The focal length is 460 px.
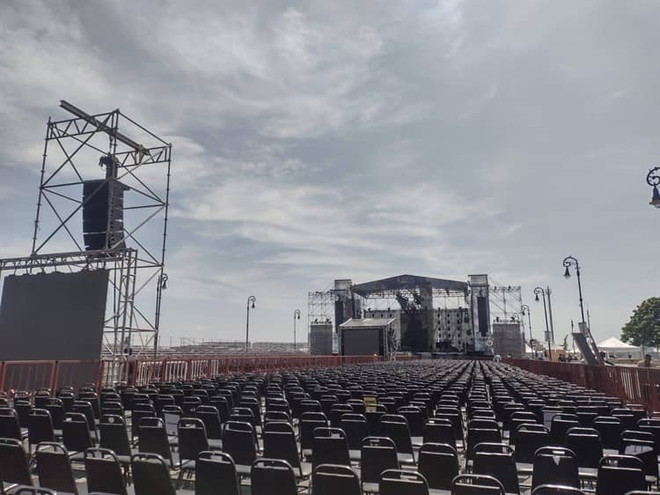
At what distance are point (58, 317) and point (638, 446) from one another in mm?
15878

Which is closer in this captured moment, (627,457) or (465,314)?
(627,457)

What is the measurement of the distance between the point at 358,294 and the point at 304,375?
34350 millimetres

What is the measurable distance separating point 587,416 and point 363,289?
40.3 metres

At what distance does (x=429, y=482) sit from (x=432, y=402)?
16.5 ft

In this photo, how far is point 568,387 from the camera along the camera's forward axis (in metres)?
11.7

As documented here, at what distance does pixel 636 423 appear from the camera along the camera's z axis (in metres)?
6.09

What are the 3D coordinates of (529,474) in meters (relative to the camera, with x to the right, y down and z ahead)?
(2.03, 2.31, 4.70)

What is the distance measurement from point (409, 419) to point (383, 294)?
139ft

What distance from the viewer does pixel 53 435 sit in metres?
5.47

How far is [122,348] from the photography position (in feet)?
47.7

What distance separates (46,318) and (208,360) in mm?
5464

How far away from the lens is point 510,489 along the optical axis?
3.86m

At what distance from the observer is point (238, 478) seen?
359 cm

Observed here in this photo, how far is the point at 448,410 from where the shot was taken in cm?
657

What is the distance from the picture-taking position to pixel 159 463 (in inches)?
136

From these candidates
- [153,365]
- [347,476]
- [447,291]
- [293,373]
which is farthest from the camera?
[447,291]

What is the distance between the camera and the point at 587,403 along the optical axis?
7965mm

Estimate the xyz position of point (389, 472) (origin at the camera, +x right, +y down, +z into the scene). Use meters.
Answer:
(0.41, 1.55, 3.17)

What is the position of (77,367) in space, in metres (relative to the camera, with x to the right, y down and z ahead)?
(-6.29, 2.98, 11.46)

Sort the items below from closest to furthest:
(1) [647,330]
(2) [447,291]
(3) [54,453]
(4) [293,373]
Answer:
(3) [54,453]
(4) [293,373]
(2) [447,291]
(1) [647,330]

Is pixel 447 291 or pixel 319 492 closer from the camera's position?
pixel 319 492

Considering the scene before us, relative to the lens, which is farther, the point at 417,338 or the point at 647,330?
the point at 647,330
